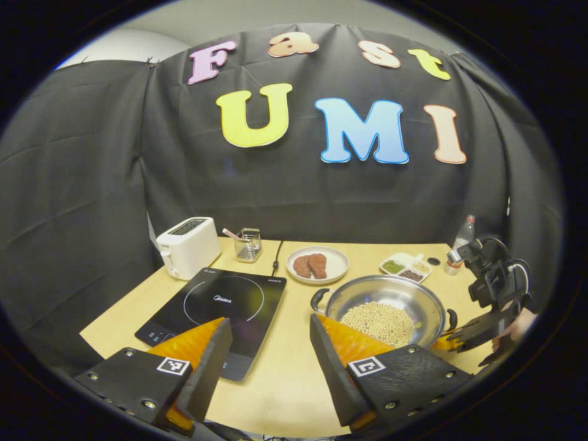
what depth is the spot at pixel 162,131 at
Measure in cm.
77.5
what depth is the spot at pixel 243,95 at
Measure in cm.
69.0
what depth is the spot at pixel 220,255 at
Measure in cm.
77.9
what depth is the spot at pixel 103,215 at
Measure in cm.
61.3
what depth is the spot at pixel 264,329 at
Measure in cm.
34.8
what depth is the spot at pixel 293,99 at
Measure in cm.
68.2
